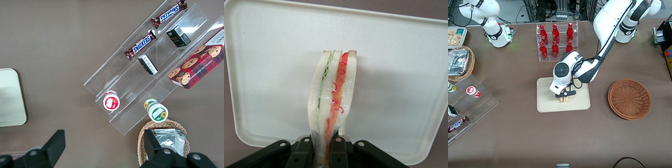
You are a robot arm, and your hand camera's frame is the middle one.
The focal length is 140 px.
Quick one: depth of point 322,79 in centimeters?
Answer: around 15.2 centimeters
Need the closer of the sandwich at pixel 333,101 and point 421,146 to the camera.
Answer: the sandwich at pixel 333,101
please estimate depth for point 324,119
Give it in centimeters.
Answer: around 12.9 centimeters
depth from camera for point 341,41
Give it in centimeters.
Answer: around 21.9 centimeters
For this image, determine the depth of point 416,67. Give it in centimeters.
Answer: around 22.5 centimeters
